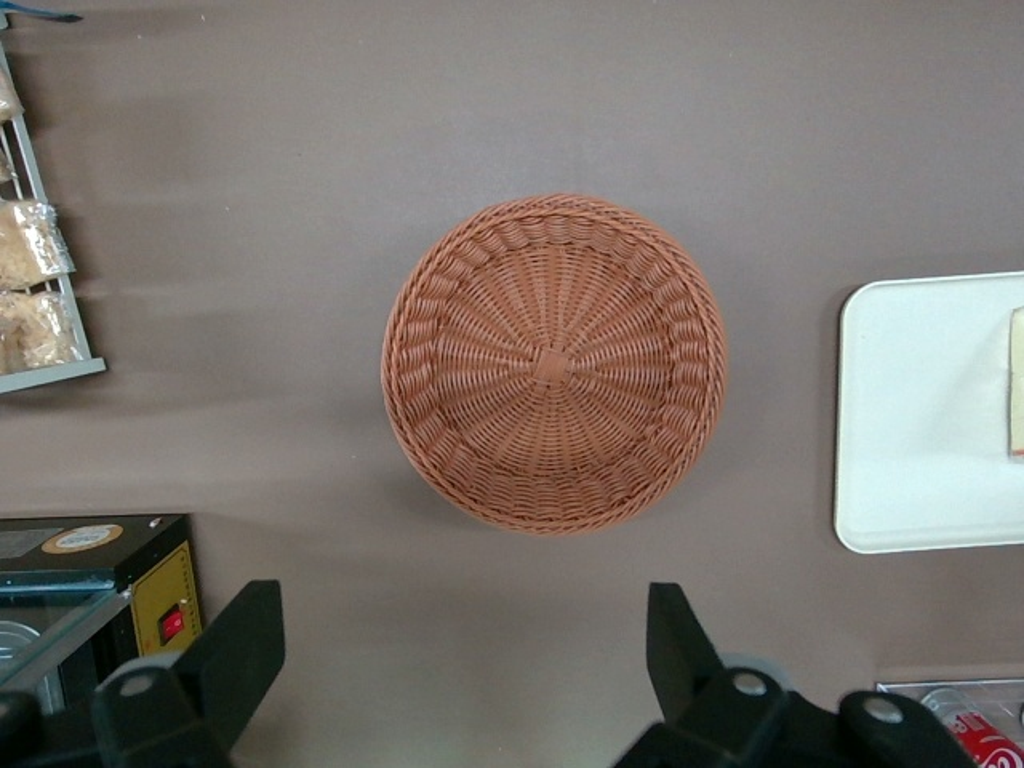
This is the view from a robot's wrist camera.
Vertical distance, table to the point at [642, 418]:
16 mm.
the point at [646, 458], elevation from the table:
32 mm.
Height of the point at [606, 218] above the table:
57 mm.
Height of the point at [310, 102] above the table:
0 mm.
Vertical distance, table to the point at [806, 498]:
0 mm.
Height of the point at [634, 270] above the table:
24 mm.
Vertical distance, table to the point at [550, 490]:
24 mm.
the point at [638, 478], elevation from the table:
41 mm.
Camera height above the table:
574 mm.
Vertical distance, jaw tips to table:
423 mm.
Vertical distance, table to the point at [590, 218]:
55 mm.
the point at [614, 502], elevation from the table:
47 mm.
